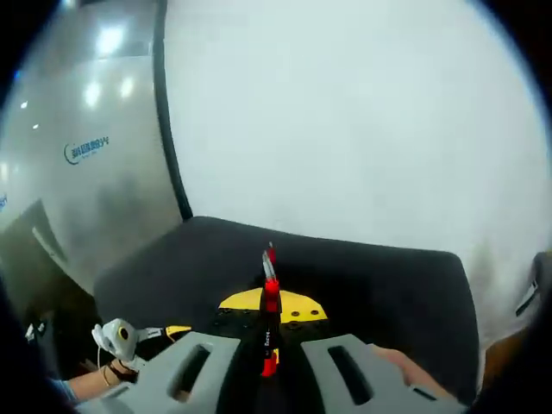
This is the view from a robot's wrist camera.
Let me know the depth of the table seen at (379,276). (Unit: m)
0.396 meters.
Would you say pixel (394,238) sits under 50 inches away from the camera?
Yes.
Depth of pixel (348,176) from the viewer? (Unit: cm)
48.2 centimeters.
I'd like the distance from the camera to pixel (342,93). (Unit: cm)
38.7 centimeters.
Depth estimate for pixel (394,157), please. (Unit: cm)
39.1 centimeters.
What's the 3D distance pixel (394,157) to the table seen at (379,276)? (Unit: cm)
31.5 centimeters.
